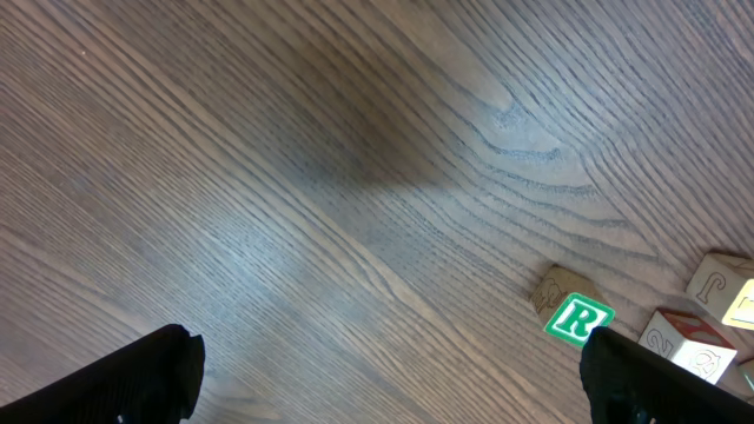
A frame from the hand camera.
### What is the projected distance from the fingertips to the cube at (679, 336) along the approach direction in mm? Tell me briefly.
98 millimetres ahead.

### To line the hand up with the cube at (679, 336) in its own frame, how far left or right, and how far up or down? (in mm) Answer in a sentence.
The gripper should go 177 millimetres right and 91 millimetres down.

